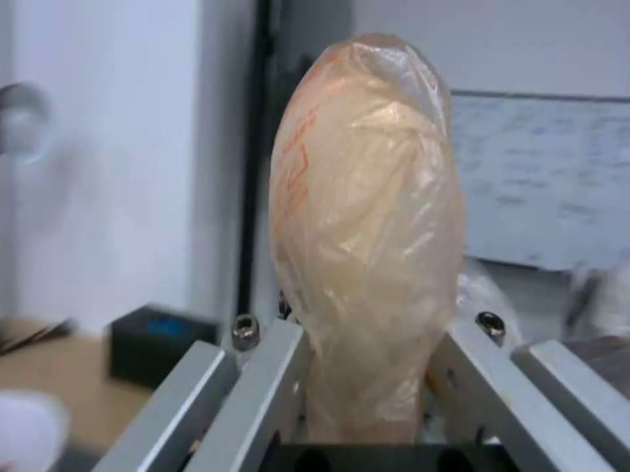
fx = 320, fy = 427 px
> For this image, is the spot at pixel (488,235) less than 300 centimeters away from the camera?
Yes.
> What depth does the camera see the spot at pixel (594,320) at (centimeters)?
154.8 centimeters.
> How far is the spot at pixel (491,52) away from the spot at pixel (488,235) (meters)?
1.027 meters.
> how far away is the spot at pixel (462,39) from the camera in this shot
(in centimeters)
220.9 centimeters.
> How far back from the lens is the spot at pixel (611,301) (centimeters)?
149.9 centimeters.
